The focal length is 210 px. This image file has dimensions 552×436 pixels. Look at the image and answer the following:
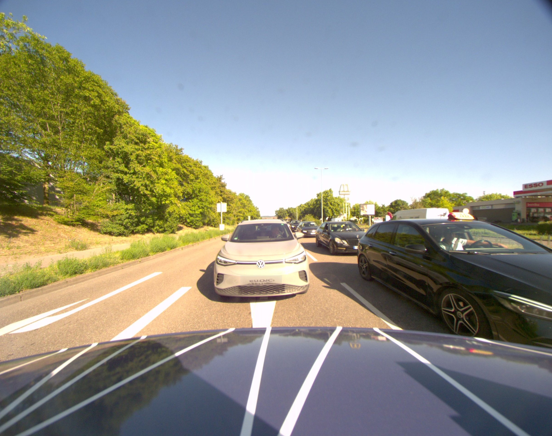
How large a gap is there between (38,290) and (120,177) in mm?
10492

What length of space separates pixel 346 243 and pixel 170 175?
14.8 meters

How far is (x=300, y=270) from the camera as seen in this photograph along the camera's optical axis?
382 centimetres

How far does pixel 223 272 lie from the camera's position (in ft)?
12.6

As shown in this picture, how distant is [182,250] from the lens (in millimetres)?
12453

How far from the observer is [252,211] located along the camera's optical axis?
79446 millimetres

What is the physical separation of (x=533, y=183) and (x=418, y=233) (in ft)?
133

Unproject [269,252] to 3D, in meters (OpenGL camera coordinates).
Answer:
(-0.15, -0.71, -4.18)

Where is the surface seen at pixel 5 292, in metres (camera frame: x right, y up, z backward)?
(-5.65, -1.56, -4.11)

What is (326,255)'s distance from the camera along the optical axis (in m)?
9.80

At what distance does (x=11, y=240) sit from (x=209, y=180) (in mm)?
26028

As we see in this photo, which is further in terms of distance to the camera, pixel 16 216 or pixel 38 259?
pixel 16 216

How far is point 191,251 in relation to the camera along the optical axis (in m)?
12.7

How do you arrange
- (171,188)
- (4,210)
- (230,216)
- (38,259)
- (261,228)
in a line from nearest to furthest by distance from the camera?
(261,228) < (38,259) < (4,210) < (171,188) < (230,216)

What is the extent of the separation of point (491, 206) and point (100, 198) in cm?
5985

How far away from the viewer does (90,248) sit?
35.8 ft

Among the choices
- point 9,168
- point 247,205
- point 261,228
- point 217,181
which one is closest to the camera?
point 261,228

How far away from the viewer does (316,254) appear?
33.8ft

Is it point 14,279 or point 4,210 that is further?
point 4,210

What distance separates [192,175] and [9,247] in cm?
2095

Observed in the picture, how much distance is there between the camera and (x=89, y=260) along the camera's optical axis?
8207 mm

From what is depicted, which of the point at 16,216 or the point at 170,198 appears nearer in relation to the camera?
the point at 16,216

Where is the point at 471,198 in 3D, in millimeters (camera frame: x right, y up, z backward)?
(56669, 5735, -62596)
